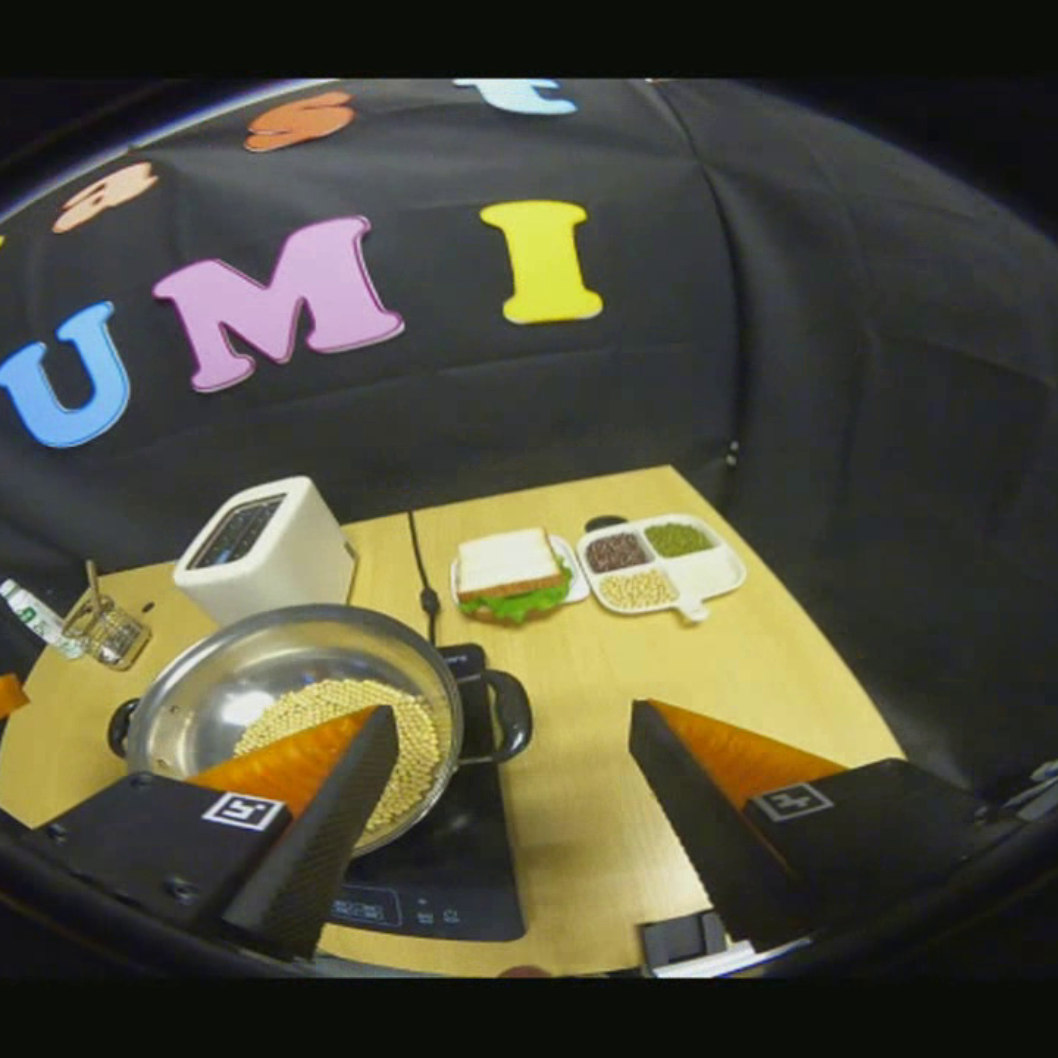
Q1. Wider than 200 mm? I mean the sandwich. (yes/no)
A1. No.

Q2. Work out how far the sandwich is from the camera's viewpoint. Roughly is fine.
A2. About 394 mm.

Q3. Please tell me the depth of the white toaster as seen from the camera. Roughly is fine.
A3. About 351 mm.

